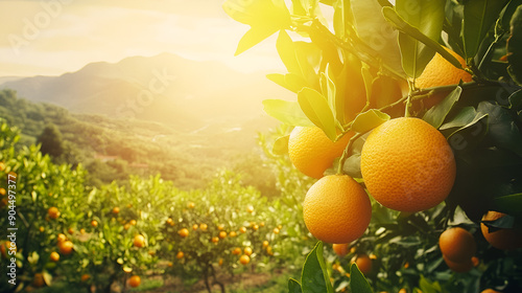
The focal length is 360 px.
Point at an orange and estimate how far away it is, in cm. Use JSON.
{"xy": [407, 164], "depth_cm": 30.1}
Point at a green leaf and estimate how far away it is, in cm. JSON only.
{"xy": [419, 36], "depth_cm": 28.8}
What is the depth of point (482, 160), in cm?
31.9
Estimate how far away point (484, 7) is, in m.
0.302
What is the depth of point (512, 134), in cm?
29.6
